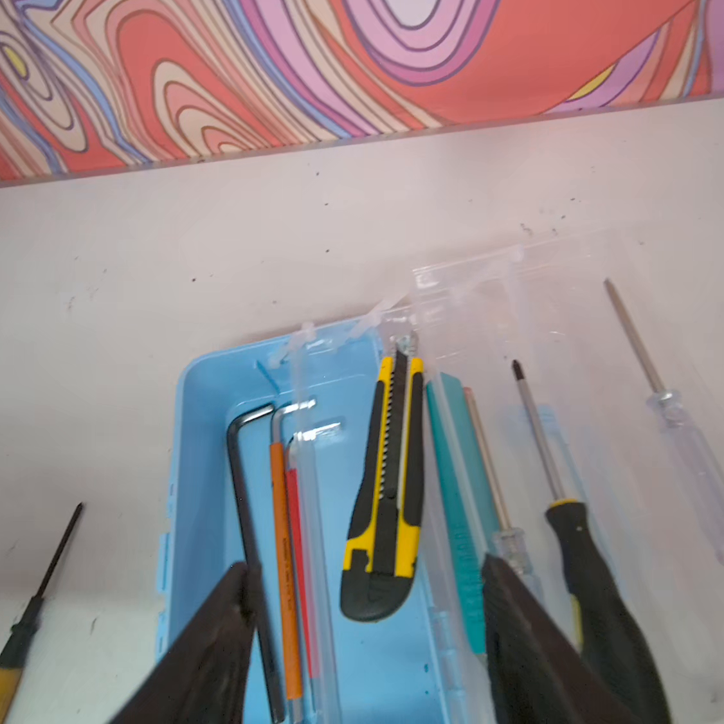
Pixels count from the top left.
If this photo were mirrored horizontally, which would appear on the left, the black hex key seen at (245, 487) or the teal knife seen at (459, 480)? the teal knife
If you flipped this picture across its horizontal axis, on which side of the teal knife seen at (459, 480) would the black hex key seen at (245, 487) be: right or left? left
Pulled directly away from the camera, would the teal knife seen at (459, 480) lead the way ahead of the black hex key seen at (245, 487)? no
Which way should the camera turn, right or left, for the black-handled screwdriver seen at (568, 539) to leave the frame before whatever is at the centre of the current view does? left
